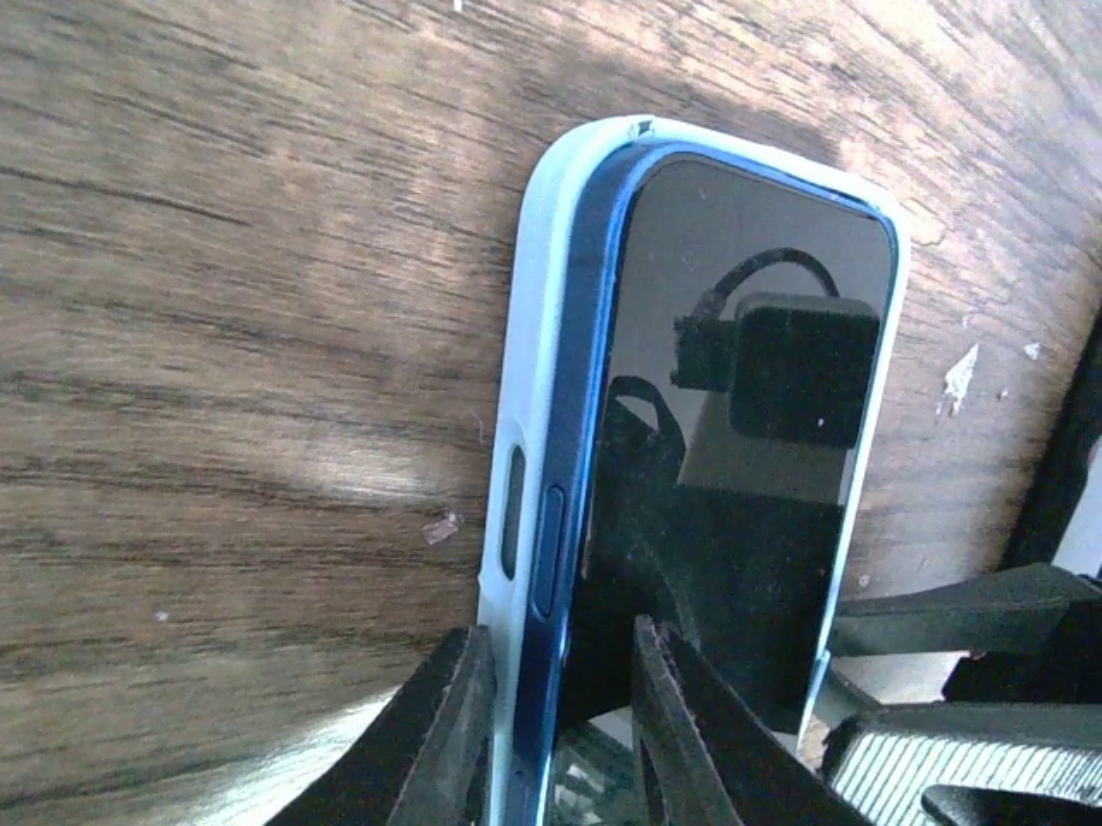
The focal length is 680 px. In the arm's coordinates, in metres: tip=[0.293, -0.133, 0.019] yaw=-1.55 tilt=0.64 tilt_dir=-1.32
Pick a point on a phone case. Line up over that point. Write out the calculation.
Phone case: pixel (563, 171)
Where the gripper would land: (562, 664)
Offset right in the image ≈ 0.004 m
Offset up in the image ≈ 0.066 m
Image right, in the arm's axes = (cos(yaw), sin(yaw)) = (cos(-1.55), sin(-1.55)) = (0.021, -1.000)
Image up, in the arm's axes = (-sin(yaw), cos(yaw)) = (1.000, 0.021)
Move = offset right × image right + offset up × image up = 0.004 × (0.021, -1.000) + 0.066 × (1.000, 0.021) = (0.066, -0.003) m
Goal = tip + move = (0.293, -0.133) + (0.066, -0.003) = (0.359, -0.136) m
Length of the move = √(0.066² + (-0.003)²) = 0.066 m
Lined up before the move (within 0.02 m)? 0.066 ≥ 0.02, so no
